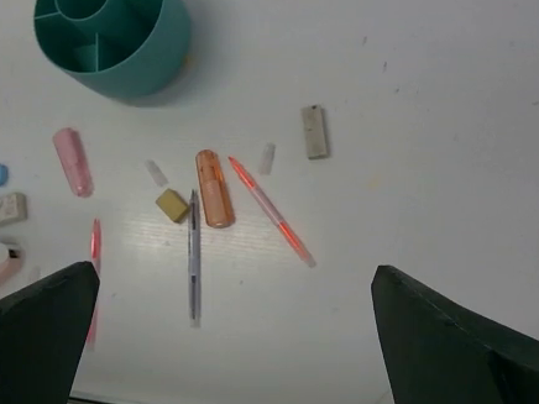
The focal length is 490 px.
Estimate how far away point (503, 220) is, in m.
0.45
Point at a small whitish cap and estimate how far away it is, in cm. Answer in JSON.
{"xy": [153, 167], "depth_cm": 54.5}
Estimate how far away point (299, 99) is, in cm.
51.5
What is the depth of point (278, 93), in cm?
52.1
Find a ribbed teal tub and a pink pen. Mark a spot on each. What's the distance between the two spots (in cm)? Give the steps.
Ribbed teal tub: pixel (111, 21), depth ≈ 47.0 cm
Pink pen: pixel (68, 142), depth ≈ 56.5 cm
Difference in the image plane ≈ 13.0 cm
Depth difference = 56.5 − 47.0 = 9.5 cm
Straight-line distance = √(difference in the image plane² + depth difference²) = √(13.0² + 9.5²) = 16.1 cm
